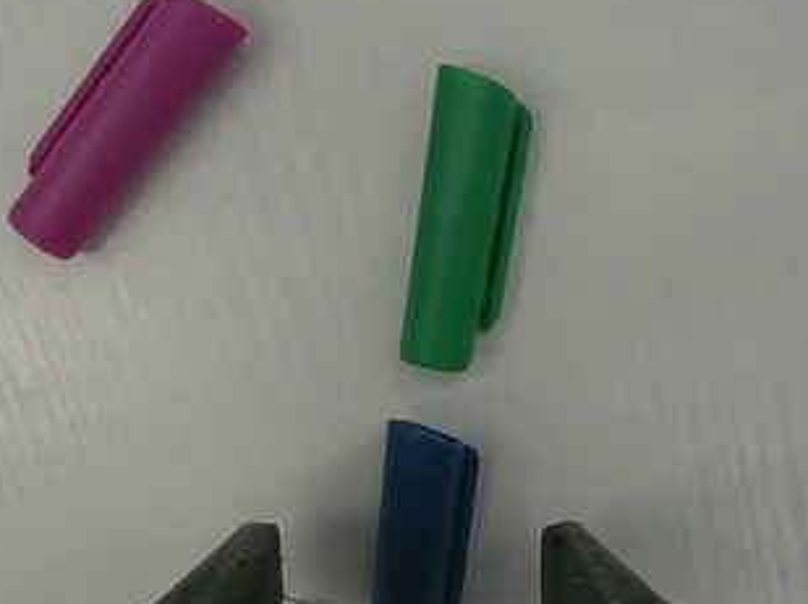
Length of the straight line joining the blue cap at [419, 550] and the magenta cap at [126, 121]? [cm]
7cm

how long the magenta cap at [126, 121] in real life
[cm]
4cm

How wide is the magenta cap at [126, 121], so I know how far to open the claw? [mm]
15mm

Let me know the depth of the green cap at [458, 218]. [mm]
143mm

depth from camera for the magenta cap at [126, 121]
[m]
0.14m

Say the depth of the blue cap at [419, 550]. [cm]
15cm

